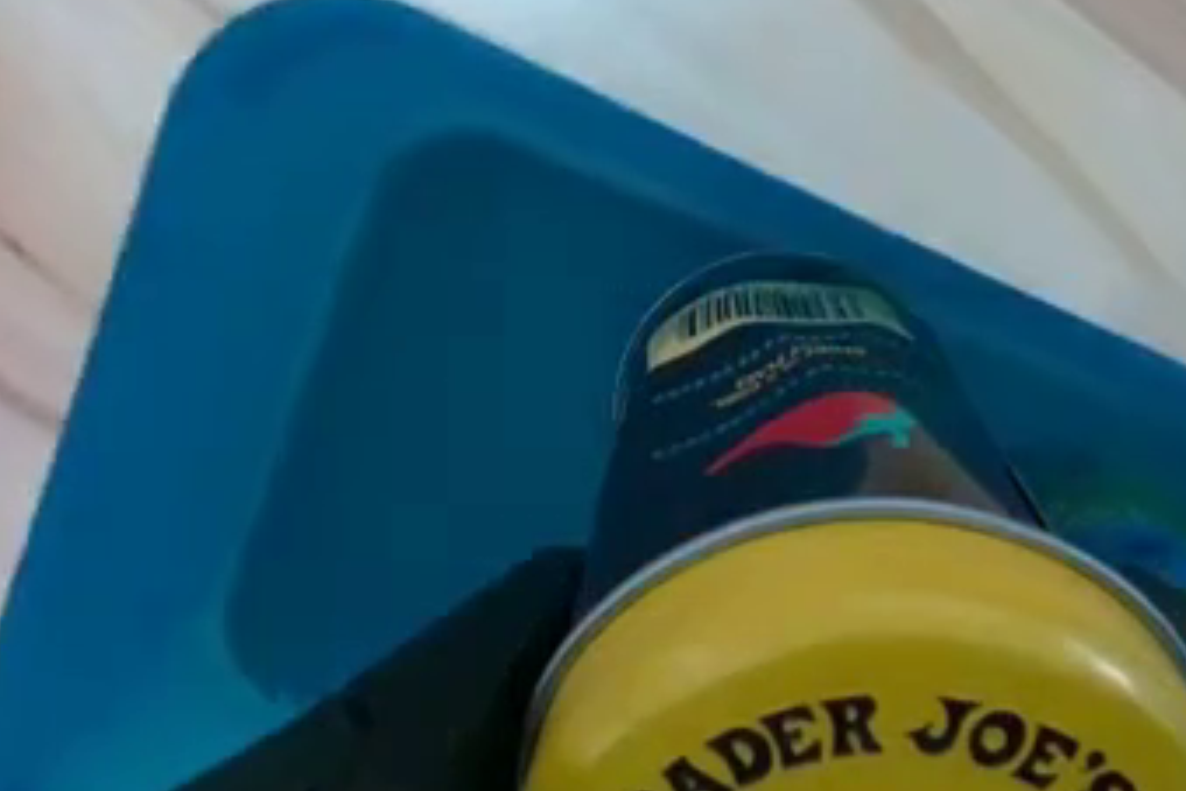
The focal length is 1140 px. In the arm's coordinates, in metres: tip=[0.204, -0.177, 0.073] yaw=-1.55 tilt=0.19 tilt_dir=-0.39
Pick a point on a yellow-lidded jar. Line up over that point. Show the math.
Yellow-lidded jar: pixel (876, 775)
Where the gripper would land: (840, 607)
Gap right in the picture: about -0.005 m (measured parallel to the ground, though from here the point appears right of the landing spot)
Gap up in the picture: about 0.005 m (measured parallel to the ground, though from here the point appears below the landing spot)
Picture right, in the arm's axes = (cos(yaw), sin(yaw)) = (cos(-1.55), sin(-1.55)) = (0.021, -1.000)
Picture up, in the arm's axes = (-sin(yaw), cos(yaw)) = (1.000, 0.021)
Move = gap right * picture right + gap up * picture up = -0.005 * (0.021, -1.000) + 0.005 * (1.000, 0.021) = (0.005, 0.005) m
Target = tip + move = (0.204, -0.177) + (0.005, 0.005) = (0.209, -0.172) m
Distance to move = sqrt(0.005^2 + 0.005^2) = 0.007 m
Lined up to begin with (within 0.02 m)? 0.007 < 0.02, so yes
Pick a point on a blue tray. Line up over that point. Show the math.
Blue tray: pixel (274, 302)
Where the gripper would land: (840, 607)
Gap right in the picture: about -0.078 m
Gap up in the picture: about 0.022 m
Picture right, in the arm's axes = (cos(yaw), sin(yaw)) = (cos(-1.55), sin(-1.55)) = (0.021, -1.000)
Picture up, in the arm's axes = (-sin(yaw), cos(yaw)) = (1.000, 0.021)
Move = gap right * picture right + gap up * picture up = -0.078 * (0.021, -1.000) + 0.022 * (1.000, 0.021) = (0.020, 0.078) m
Target = tip + move = (0.204, -0.177) + (0.020, 0.078) = (0.224, -0.099) m
Distance to move = sqrt(0.020^2 + 0.078^2) = 0.081 m
Lined up to begin with (within 0.02 m)? 0.081 >= 0.02, so no
